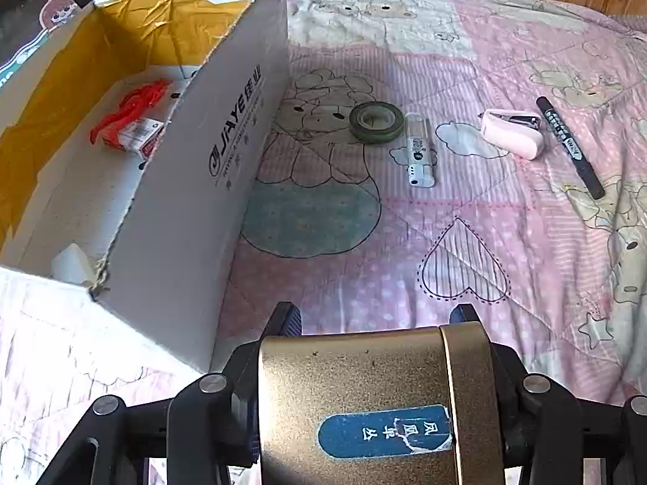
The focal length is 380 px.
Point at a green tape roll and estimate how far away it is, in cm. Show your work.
Position in the image: (376, 119)
Edge pixels: (349, 124), (405, 121)
Apparent size = √((405 - 349)² + (124 - 121)²) = 56 px
Actual size ≈ 4.9 cm
Distance from the camera = focal length · actual size / apparent size = 380 · 4.9 / 56 = 33.3 cm
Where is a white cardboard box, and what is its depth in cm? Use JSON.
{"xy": [204, 191], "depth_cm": 18.6}
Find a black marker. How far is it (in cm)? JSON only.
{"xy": [571, 148], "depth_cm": 31.7}
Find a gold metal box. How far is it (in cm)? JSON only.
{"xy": [375, 424], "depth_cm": 6.7}
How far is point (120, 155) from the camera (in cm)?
29.3
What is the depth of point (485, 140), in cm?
32.8
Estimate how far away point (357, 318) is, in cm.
22.5
